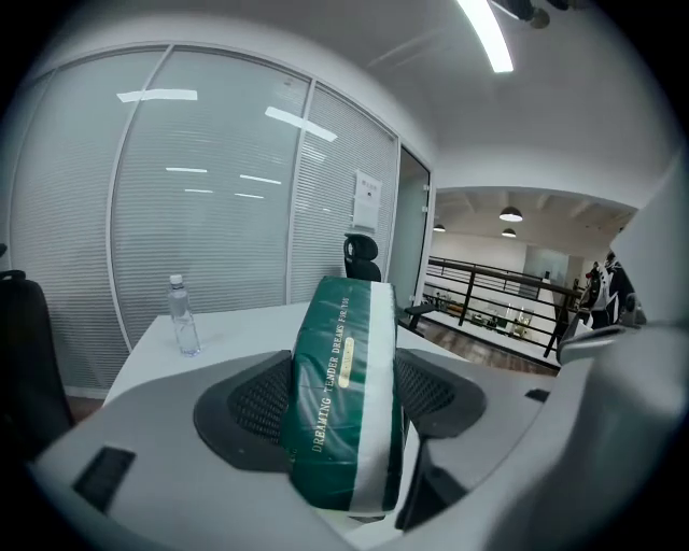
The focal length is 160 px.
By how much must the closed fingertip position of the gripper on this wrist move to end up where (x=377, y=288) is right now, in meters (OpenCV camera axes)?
(0.018, -0.042, 0.008)

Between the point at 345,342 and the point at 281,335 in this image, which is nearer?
the point at 345,342

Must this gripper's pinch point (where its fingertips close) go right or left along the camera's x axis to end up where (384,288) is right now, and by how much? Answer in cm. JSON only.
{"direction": "right", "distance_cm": 2.4}

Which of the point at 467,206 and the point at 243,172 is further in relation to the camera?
the point at 467,206

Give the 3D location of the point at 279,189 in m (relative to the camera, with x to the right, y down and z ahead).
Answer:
(-0.391, -0.520, 0.912)

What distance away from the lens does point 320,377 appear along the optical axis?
82mm

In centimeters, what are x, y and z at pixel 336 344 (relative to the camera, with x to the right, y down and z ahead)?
(-0.3, 4.4, 9.5)

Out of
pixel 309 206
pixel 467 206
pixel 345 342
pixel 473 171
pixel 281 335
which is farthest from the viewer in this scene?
pixel 467 206

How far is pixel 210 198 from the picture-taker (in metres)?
0.688

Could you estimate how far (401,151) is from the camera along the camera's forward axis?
160.1 cm

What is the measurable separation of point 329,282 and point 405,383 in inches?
3.30

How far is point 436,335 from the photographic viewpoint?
6.410 ft

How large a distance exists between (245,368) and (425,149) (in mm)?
2782

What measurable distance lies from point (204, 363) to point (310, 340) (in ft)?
1.568

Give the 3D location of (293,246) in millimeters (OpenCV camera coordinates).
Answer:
(-326, -175, 1054)

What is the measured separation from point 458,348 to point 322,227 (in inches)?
81.55

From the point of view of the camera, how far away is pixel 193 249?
2.255 ft

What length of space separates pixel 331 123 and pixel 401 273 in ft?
6.169

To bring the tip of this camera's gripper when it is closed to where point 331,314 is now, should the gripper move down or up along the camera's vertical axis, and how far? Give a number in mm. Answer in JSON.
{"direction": "up", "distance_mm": 25}

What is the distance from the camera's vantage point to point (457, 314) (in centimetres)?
241.1

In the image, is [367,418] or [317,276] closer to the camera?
[367,418]

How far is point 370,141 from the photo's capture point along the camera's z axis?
4.113 feet

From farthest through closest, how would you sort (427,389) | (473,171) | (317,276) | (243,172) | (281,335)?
(473,171), (317,276), (243,172), (281,335), (427,389)

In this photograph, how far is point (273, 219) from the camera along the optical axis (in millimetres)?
935

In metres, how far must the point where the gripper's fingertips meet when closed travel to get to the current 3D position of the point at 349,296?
0.037

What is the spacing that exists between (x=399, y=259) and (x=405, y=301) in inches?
26.81

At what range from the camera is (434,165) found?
2.003 m
